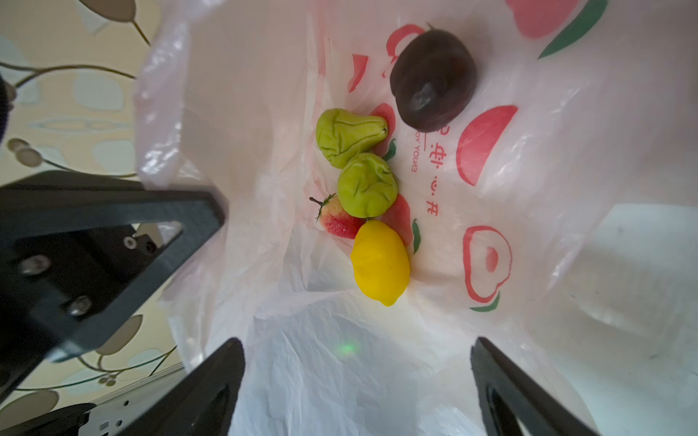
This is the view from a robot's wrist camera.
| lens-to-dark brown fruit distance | 169 mm. |
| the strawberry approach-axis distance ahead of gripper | 198 mm. |
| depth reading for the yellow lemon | 253 mm. |
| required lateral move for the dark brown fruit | Right. |
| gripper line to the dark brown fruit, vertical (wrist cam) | 91 mm up. |
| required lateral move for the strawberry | Left. |
